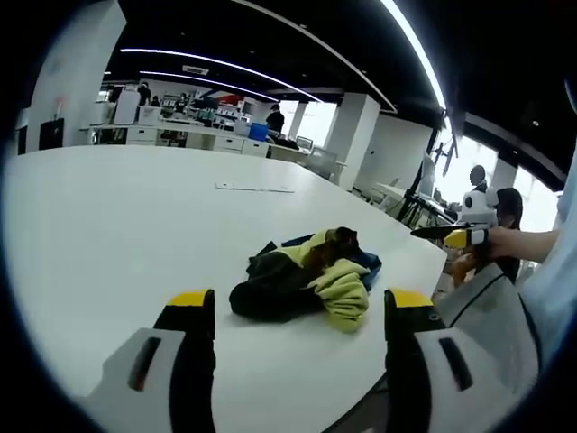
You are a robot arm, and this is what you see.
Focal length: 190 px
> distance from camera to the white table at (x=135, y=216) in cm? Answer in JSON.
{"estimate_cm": 27.1}
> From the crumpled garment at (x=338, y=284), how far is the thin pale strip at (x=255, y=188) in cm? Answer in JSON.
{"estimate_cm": 47.2}
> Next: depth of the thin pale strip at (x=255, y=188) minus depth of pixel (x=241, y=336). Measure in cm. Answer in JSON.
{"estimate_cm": 45.3}
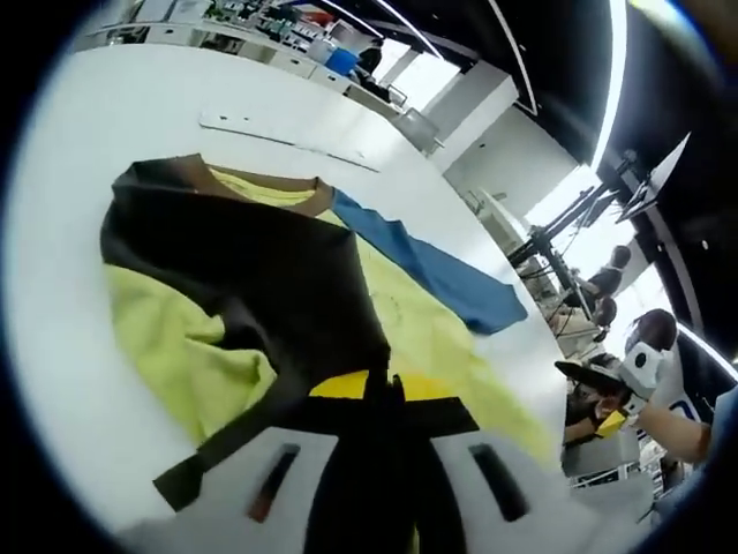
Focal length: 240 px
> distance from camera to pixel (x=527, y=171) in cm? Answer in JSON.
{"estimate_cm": 368.2}
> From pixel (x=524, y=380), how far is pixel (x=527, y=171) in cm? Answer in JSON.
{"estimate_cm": 471.7}
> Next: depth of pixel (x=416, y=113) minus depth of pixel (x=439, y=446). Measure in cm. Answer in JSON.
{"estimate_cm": 225.2}
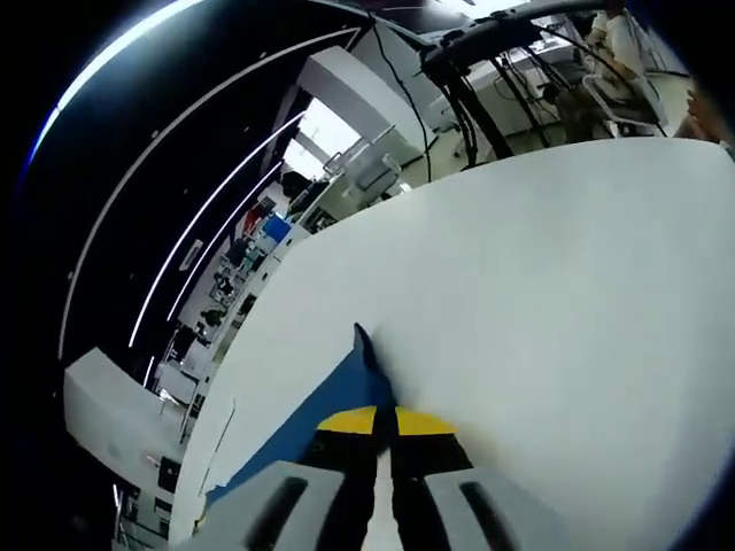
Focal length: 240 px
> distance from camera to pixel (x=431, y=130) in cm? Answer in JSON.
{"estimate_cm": 346.3}
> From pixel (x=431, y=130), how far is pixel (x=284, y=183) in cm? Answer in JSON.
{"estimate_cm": 267.6}
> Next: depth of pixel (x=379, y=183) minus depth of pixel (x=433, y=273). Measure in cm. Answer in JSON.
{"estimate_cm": 199.9}
